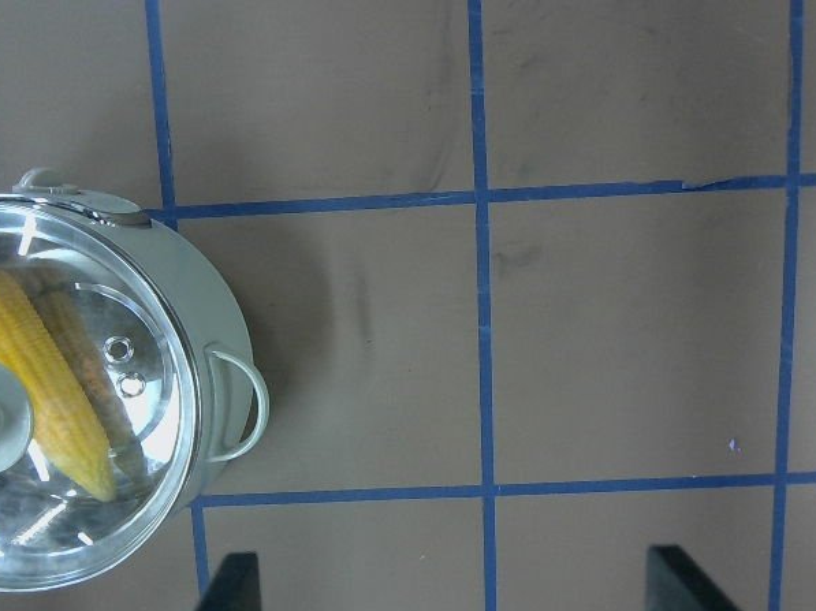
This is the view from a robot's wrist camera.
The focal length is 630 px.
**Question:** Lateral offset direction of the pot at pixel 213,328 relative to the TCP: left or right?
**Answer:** left

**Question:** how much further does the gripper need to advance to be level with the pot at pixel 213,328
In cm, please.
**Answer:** 25.4 centimeters

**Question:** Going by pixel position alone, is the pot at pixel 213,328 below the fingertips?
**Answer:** no

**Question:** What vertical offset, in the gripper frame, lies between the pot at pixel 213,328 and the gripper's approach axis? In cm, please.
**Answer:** up: 3.5 centimeters

